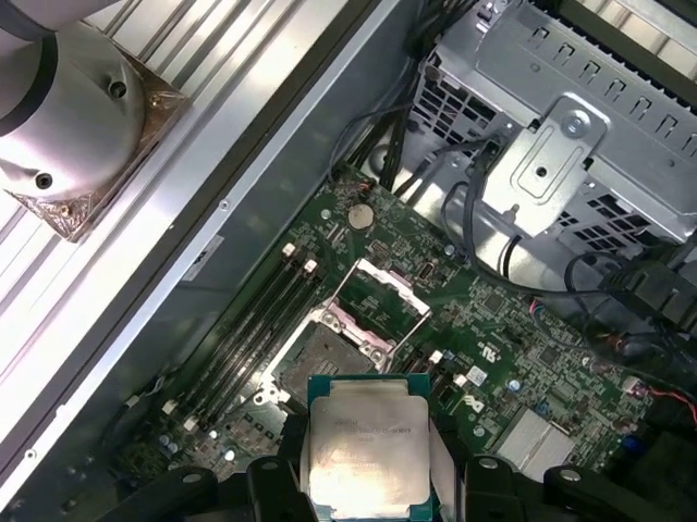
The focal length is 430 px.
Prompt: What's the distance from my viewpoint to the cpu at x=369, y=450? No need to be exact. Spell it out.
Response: Fifteen centimetres.

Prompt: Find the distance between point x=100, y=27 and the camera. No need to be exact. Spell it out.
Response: Thirty-eight centimetres.

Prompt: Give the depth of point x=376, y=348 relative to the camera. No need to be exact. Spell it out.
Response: Thirty-three centimetres.

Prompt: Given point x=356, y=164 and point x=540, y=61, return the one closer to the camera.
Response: Point x=540, y=61.

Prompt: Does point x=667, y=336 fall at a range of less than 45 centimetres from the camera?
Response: Yes.

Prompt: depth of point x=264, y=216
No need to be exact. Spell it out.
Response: Twenty-seven centimetres.

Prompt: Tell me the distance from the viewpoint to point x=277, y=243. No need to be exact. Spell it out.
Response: Thirty-four centimetres.

